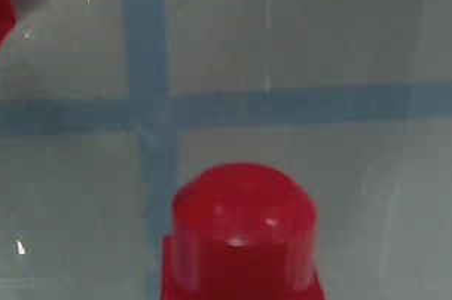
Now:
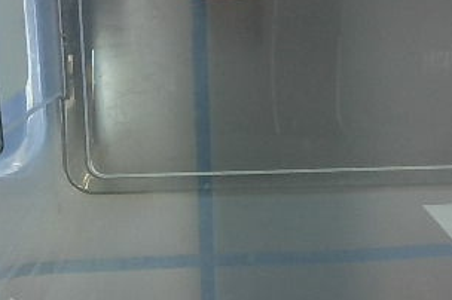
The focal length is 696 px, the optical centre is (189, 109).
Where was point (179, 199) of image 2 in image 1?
out of view
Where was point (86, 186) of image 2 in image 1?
out of view
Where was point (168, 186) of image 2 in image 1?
out of view
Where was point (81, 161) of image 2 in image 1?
out of view
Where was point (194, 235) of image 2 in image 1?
out of view
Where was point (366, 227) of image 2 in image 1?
out of view
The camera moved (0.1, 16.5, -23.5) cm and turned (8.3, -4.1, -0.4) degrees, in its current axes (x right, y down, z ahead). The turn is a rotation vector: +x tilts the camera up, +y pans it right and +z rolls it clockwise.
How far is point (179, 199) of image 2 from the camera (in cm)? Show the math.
In image 1: out of view, so can't triangulate
Estimated depth ≈ 47.8 cm
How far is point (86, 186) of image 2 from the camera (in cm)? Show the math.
In image 1: out of view, so can't triangulate
Estimated depth ≈ 47.5 cm
